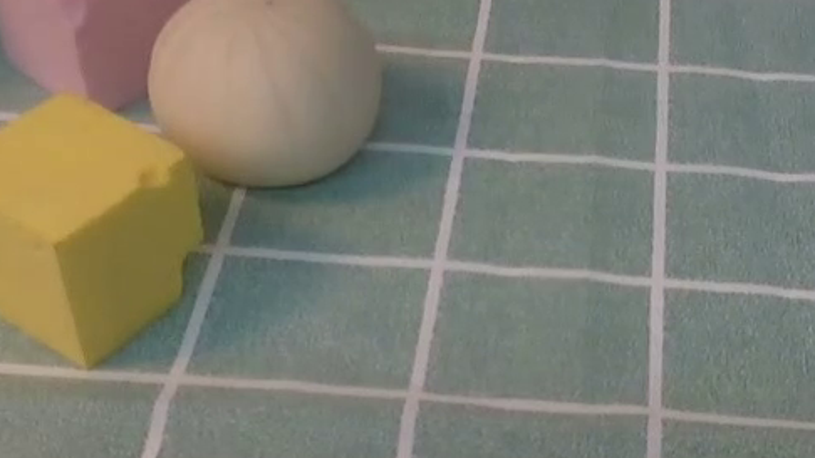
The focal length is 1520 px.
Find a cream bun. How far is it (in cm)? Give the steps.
Pixel: (265, 81)
Edges: (148, 81), (383, 81)
Span in pixels = 383 − 148 = 235 px
Physical span ≈ 5.2 cm
Distance from the camera = focal length × physical span / span in pixels = 1520 × 5.2 / 235 = 33.6 cm
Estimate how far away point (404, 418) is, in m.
0.304
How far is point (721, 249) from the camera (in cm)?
34.3
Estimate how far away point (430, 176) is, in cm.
35.8
